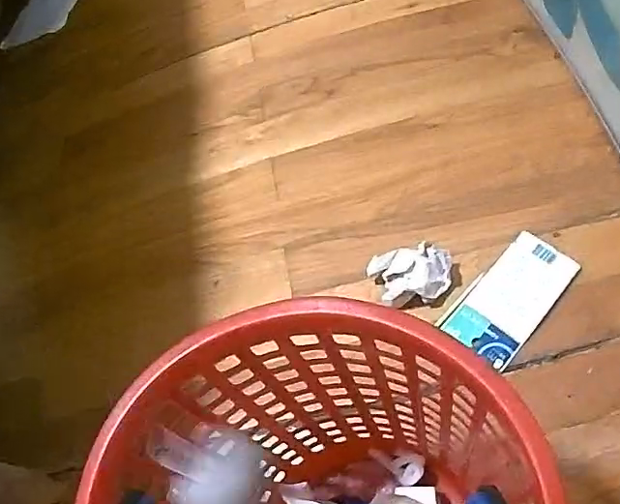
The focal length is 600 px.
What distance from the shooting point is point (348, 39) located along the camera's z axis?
809 mm

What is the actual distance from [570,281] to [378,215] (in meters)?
0.218

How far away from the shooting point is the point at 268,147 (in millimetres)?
745

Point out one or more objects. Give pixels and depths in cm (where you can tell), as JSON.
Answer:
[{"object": "crumpled white paper", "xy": [411, 269], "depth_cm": 57.6}, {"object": "flat white-and-teal carton", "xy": [514, 298], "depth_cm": 56.0}, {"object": "blurred white paper ball", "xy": [218, 479], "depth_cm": 40.8}, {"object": "red mesh waste basket", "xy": [310, 353]}]

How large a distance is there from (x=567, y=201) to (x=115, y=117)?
65.1 cm

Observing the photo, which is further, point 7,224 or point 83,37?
point 83,37

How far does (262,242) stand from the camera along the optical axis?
26.66 inches

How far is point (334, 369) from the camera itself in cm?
38.1

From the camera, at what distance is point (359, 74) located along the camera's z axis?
2.517 feet

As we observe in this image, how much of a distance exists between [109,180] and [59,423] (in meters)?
0.344

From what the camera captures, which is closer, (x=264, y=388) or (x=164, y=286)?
(x=264, y=388)

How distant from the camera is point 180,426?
369 mm

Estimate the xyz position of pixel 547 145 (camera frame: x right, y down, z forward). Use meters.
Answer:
(0.270, -0.129, 0.639)

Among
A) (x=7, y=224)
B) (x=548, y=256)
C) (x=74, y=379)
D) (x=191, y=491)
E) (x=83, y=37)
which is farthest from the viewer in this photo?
(x=83, y=37)

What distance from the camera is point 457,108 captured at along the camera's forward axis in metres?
0.697

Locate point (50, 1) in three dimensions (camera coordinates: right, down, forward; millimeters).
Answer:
(-564, -577, 1154)

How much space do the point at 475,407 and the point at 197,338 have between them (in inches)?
6.46

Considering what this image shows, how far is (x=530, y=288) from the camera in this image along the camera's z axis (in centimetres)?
56.1
